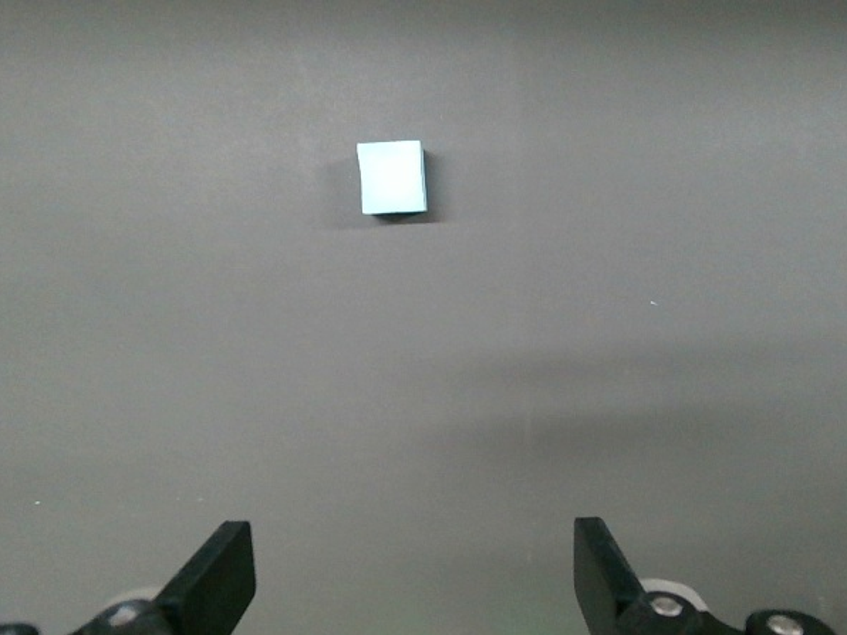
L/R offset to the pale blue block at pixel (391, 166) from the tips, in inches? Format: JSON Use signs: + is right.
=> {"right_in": -1.7}
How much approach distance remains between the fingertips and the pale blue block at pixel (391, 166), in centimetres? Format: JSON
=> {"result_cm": 35.1}
